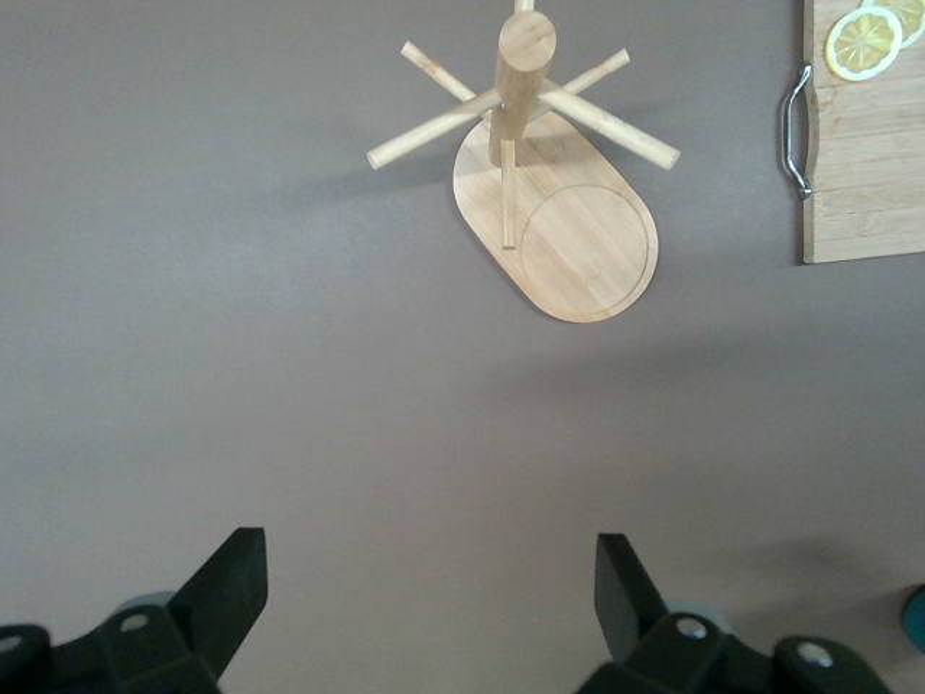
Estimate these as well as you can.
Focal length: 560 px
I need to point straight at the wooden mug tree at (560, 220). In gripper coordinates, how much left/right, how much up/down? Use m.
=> Go 0.097 m to the right and 0.154 m up.
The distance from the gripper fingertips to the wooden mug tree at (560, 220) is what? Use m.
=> Distance is 0.416 m.
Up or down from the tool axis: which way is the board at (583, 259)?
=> In the gripper frame, pointing straight at the board at (583, 259) requires the gripper to move up.
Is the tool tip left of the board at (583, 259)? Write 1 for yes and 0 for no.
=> 1
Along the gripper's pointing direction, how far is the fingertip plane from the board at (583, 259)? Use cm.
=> About 37.8 cm, forward only.
